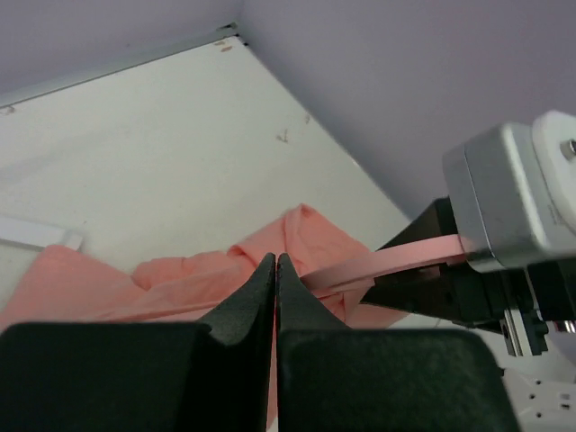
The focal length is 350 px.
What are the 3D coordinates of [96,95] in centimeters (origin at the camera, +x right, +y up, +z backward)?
(-32.3, 20.2, -57.0)

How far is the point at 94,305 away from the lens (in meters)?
0.421

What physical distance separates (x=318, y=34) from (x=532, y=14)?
0.356m

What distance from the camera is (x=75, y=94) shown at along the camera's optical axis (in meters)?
0.557

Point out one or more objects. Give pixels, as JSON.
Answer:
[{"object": "hanger", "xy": [405, 259]}]

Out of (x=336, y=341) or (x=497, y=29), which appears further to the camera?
(x=497, y=29)

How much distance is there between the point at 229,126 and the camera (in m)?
0.639

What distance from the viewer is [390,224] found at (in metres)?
0.676

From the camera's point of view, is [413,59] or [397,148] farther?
[397,148]

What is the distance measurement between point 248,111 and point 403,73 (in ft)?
0.946

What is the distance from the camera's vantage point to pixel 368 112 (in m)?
0.689

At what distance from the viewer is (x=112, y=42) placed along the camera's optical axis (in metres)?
0.600

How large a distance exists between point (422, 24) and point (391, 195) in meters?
0.309

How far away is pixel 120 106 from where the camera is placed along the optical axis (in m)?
0.576

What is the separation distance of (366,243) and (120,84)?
1.679 ft

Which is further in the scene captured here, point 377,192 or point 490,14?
point 377,192

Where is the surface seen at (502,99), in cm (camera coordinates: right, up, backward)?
(31.5, 18.0, -52.3)

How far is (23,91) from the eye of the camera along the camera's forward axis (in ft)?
1.740
